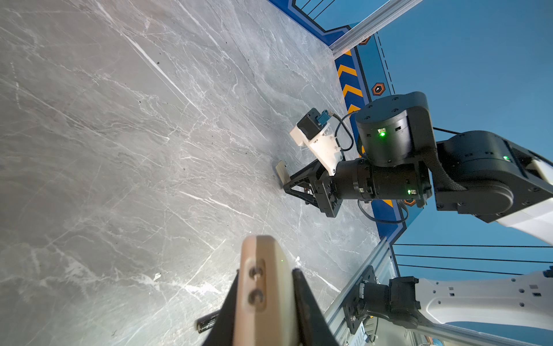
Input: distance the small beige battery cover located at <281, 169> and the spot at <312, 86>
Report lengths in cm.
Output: 31.3 cm.
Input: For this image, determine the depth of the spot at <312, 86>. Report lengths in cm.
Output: 57.5 cm.
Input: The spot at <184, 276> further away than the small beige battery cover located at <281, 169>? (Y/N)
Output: N.
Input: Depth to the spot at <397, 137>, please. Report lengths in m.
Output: 0.209 m.
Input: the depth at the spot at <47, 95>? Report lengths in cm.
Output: 18.3 cm.
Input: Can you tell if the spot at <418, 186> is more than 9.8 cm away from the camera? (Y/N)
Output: Y.
